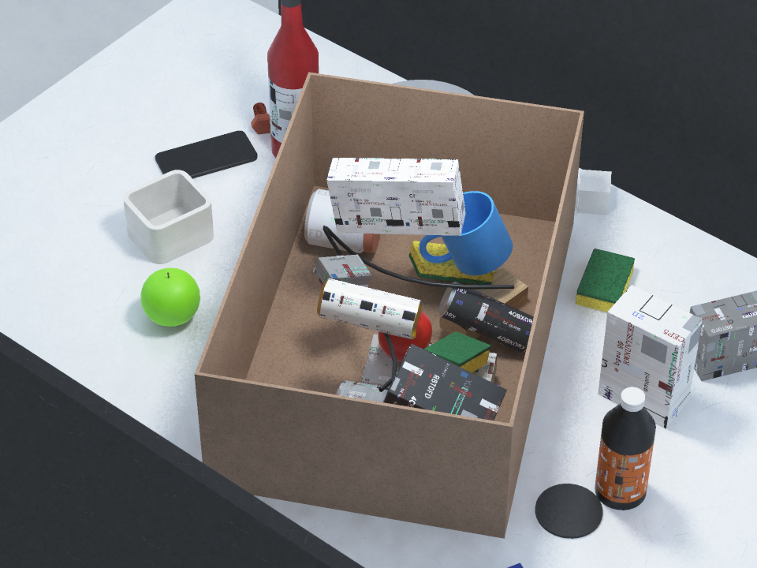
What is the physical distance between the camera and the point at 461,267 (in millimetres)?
2885

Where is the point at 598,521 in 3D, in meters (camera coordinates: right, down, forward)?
(0.284, 0.308, 2.680)

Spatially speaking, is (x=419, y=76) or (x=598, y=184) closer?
(x=598, y=184)

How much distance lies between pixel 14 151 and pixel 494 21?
2.660 feet

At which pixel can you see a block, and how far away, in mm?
(594, 192), 3062 mm

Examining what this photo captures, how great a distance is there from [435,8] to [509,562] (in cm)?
116.9

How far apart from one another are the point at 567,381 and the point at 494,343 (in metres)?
0.119

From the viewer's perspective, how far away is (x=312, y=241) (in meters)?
3.001

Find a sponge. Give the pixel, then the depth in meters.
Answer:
(461, 351), 2.757 meters

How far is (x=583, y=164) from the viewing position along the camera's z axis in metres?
3.458

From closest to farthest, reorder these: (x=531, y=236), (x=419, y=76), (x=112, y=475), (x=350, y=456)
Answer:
(x=112, y=475) < (x=350, y=456) < (x=531, y=236) < (x=419, y=76)

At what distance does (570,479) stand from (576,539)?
0.330 feet

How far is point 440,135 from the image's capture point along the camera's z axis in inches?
118.32

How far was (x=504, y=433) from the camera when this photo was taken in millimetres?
2521

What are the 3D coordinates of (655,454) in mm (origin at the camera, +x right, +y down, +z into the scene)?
(370, 228, 2765)

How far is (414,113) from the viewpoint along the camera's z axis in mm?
2986

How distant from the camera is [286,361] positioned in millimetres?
2878

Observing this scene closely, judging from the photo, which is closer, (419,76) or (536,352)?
(536,352)

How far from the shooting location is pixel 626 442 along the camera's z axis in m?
2.606
